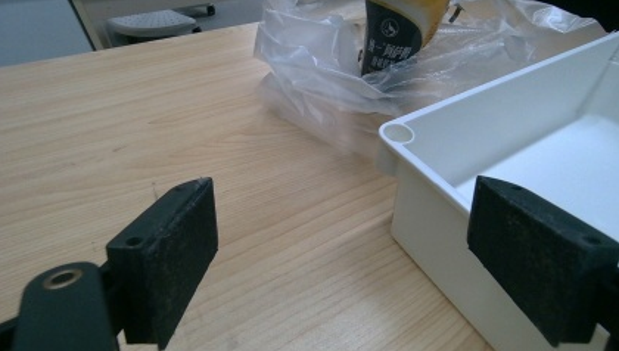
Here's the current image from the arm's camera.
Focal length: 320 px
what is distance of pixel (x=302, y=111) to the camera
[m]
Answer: 0.253 m
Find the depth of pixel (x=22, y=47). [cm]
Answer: 108.3 cm
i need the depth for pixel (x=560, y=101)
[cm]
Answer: 27.6 cm
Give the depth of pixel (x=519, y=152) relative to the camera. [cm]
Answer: 28.0 cm
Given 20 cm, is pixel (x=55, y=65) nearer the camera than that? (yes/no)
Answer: no
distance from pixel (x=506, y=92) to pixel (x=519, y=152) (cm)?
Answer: 8.8 cm
